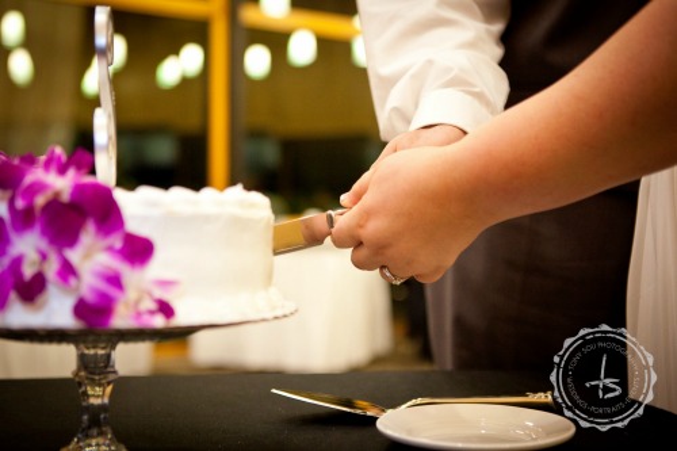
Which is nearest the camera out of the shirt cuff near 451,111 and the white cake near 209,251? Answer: the white cake
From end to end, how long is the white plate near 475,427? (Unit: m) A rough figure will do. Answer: roughly 0.17 meters
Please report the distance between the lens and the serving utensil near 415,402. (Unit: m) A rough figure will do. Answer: roughly 1.21 meters
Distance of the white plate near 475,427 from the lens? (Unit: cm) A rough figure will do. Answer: roughly 113 centimeters
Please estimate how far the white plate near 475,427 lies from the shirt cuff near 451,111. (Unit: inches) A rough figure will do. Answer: roughly 19 inches
